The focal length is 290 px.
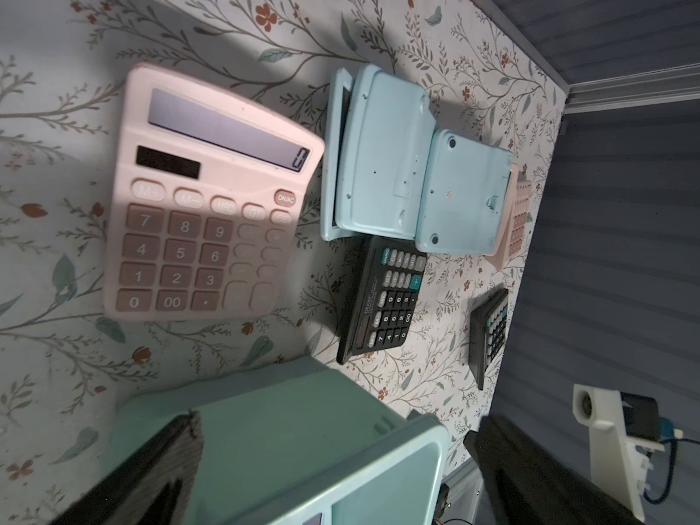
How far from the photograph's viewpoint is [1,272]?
149mm

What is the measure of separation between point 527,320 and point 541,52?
19.24 inches

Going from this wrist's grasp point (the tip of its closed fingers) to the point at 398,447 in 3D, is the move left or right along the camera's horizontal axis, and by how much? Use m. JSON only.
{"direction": "right", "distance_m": 0.032}

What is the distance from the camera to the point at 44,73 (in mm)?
144

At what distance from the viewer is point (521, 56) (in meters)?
0.42

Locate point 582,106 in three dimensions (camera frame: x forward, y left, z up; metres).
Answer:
(0.595, -0.449, 0.282)

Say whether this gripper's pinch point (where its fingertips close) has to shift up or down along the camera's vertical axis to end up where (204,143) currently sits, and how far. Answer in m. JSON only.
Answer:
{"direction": "up", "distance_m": 0.117}

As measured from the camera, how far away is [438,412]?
0.51 m

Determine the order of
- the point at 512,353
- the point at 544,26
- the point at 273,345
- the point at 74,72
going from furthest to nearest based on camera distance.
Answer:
the point at 512,353 → the point at 544,26 → the point at 273,345 → the point at 74,72

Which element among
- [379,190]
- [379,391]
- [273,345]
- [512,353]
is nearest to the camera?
[379,190]

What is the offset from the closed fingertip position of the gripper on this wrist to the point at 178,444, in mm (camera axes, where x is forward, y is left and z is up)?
(-14, 44, 2)

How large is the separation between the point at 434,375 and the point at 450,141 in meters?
0.33

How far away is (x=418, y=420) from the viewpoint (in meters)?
0.20

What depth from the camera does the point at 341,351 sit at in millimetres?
294

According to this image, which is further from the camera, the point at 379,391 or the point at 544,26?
the point at 544,26

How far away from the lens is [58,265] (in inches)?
6.44

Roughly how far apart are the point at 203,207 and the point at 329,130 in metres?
0.10

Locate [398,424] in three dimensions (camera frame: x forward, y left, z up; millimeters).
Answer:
(202, -32, -102)

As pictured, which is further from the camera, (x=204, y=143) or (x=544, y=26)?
(x=544, y=26)

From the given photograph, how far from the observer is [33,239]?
15.4cm

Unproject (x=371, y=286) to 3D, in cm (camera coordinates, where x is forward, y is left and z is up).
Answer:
(29.7, -2.0, -2.2)

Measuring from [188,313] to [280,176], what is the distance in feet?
0.37

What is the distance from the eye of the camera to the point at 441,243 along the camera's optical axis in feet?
1.06

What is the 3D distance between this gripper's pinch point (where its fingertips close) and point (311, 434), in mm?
100

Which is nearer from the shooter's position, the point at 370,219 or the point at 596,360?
the point at 370,219

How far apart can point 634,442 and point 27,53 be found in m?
0.46

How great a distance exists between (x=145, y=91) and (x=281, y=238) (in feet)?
0.38
